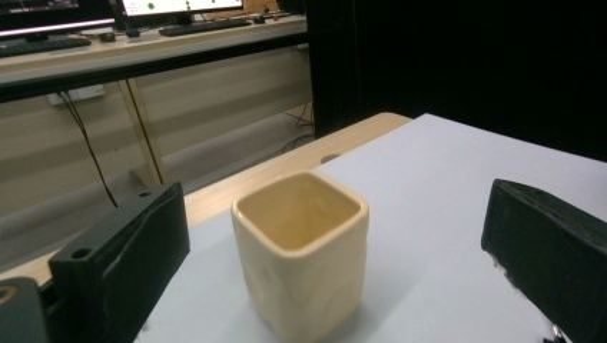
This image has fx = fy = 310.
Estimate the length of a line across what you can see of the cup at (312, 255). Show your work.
Actual size ≈ 9.8 cm
Edges: (242, 270), (365, 245)
Size in the image = √((365 − 242)² + (270 − 245)²) = 126 px
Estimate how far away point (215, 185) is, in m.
0.49
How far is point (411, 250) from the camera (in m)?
0.33
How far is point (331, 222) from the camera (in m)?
0.27
